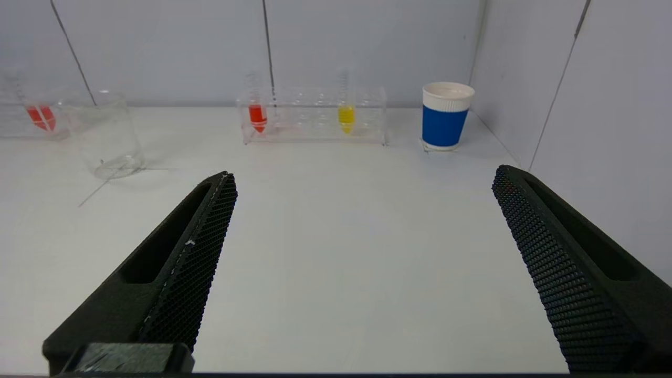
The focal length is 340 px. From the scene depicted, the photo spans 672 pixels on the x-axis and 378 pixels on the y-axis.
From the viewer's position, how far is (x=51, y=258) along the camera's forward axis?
1.147 feet

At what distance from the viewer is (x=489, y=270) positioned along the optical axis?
0.33 metres

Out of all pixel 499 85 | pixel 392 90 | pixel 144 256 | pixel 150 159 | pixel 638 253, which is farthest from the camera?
pixel 392 90

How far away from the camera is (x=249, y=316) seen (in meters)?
0.29

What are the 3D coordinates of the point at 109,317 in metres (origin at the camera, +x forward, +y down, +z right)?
(0.067, 0.025, -0.046)

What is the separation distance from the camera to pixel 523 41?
492 millimetres

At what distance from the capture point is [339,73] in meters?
0.69

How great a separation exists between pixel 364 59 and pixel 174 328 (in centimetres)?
67.3

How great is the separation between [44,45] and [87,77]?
0.281 ft

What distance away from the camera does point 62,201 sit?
43.4 centimetres

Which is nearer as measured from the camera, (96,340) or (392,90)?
(96,340)

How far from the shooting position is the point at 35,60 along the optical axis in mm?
691

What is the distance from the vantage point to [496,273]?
12.90 inches

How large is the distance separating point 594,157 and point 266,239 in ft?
1.15

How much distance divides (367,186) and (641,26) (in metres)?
0.31

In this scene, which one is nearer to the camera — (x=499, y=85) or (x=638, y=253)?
(x=638, y=253)

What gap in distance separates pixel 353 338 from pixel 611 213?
27.3 cm

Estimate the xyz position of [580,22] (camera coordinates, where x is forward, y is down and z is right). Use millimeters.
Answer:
(375, -189, 268)

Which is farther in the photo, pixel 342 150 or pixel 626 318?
pixel 342 150

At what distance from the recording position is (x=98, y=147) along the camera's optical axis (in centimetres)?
45.4

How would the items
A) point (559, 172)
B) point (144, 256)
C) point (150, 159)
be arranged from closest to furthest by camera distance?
1. point (144, 256)
2. point (559, 172)
3. point (150, 159)

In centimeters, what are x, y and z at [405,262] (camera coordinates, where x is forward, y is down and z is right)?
(34.2, 6.9, 6.7)

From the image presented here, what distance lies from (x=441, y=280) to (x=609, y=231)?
171 millimetres
